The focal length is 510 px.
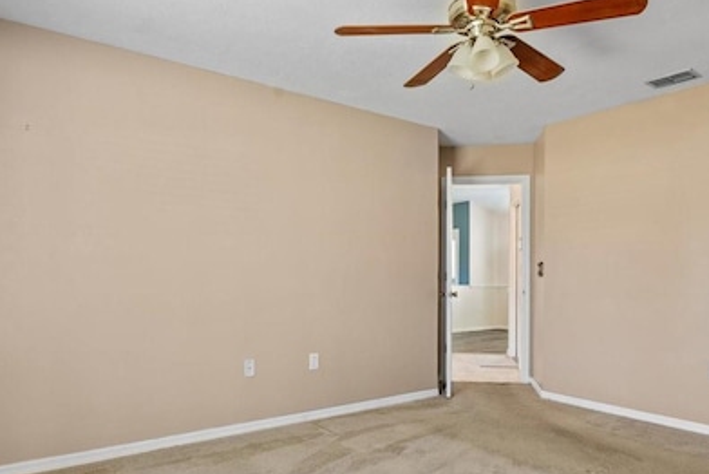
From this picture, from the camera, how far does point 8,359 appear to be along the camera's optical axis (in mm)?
2701

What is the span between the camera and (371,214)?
4.19 meters

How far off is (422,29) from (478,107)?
78.5 inches

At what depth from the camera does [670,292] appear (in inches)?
143

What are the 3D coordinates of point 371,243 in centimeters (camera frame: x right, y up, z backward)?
(15, -7, -417)

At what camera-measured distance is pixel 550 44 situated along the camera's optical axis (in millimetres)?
2973

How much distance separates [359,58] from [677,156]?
2.42 meters

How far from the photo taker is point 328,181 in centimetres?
397

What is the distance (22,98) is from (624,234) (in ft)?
13.5

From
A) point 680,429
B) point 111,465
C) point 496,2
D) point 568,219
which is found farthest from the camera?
point 568,219

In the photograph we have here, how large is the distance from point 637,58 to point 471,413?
2687mm

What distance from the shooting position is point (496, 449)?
302cm

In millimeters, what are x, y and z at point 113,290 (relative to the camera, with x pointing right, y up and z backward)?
(-1409, -326, -3025)

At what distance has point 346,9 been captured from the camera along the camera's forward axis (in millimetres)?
2654

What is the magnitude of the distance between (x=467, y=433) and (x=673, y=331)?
1.72m

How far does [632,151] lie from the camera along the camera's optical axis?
13.0 ft

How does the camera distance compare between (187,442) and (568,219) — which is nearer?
(187,442)

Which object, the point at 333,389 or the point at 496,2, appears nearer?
the point at 496,2

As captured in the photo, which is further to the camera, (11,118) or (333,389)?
(333,389)

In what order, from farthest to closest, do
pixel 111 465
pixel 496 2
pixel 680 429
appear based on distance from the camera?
pixel 680 429
pixel 111 465
pixel 496 2

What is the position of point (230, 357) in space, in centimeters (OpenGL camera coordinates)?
(-83, -82, -338)

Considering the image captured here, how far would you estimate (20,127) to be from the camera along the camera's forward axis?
9.38ft

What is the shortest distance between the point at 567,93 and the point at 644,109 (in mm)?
697
